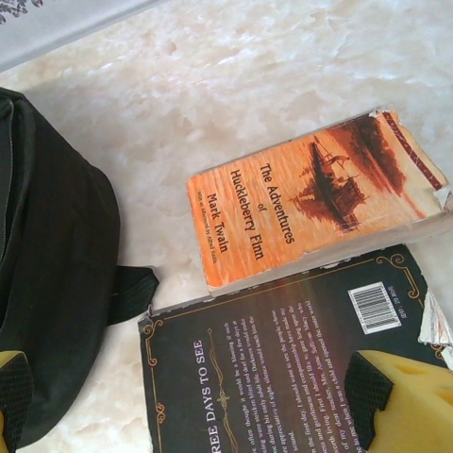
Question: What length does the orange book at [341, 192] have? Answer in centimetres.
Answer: Approx. 17.3 centimetres

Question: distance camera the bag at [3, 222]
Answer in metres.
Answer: Approx. 0.249 metres

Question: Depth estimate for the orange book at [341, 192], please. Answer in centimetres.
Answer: Approx. 26.7 centimetres

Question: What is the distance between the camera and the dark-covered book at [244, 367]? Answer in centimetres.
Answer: Approx. 25.7 centimetres

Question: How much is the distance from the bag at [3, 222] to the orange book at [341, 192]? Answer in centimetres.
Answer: Approx. 23.7 centimetres

